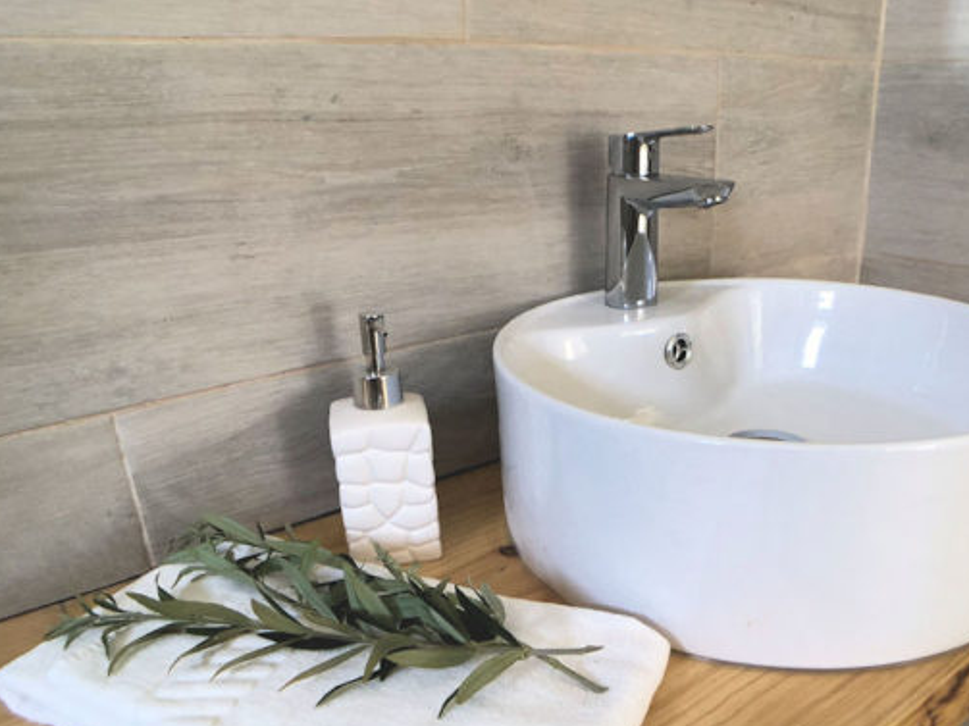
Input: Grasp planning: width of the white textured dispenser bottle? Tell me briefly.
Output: About 65 mm, judging by the image.
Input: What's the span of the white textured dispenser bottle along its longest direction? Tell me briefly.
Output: 169 mm, roughly.
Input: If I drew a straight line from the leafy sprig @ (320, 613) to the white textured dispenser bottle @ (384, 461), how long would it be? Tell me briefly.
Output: Just about 137 mm.
